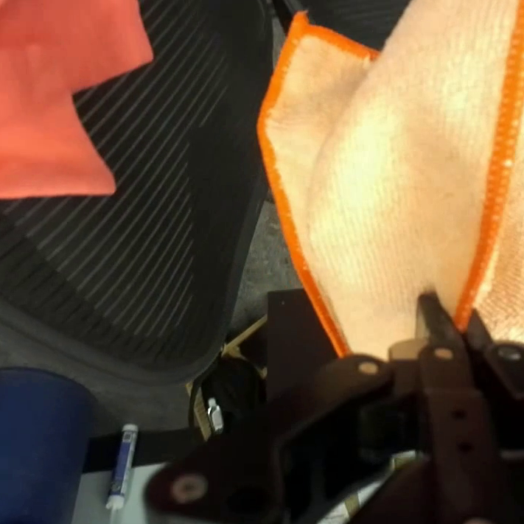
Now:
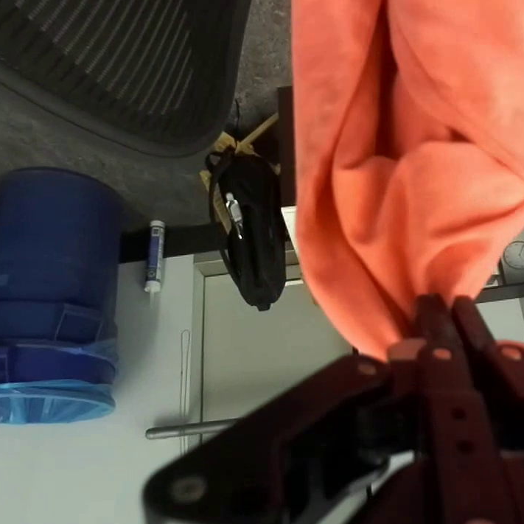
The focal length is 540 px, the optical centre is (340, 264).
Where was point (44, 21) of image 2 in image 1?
[50, 251]
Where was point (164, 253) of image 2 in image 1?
[133, 461]
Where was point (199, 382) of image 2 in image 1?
out of view
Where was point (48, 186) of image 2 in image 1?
[20, 388]
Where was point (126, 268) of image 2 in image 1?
[89, 480]
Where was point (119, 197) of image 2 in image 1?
[93, 399]
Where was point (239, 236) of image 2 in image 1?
hidden
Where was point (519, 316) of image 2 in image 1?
out of view
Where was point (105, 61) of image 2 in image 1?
[107, 287]
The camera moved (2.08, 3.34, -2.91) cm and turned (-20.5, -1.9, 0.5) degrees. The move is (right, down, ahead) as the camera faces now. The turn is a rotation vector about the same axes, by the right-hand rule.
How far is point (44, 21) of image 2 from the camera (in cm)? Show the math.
Match in image 1: (50, 251)
Lens distortion: small
With the camera's turn undone = (50, 251) rotated by (20.5, 1.9, -0.5) degrees = (51, 52)
Disparity in y = 52 - 21 = 31 px
Pixels from centre = 52 - 264 = -212 px
Depth = (focal length * move down - pixels from centre * move ahead) / disparity = (540 * 3.34 - (-212) * (-2.91)) / 31 = (1803.6 - 616.92) / 31 = 1186.68 / 31 = 38.3 cm
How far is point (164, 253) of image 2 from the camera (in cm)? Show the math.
Match in image 1: (133, 461)
Lens distortion: small
With the camera's turn undone = (133, 461) rotated by (20.5, 1.9, -0.5) degrees = (166, 260)
Disparity in y = 260 - 253 = 7 px, too small to triangulate
Depth by eye ~ 251.8 cm
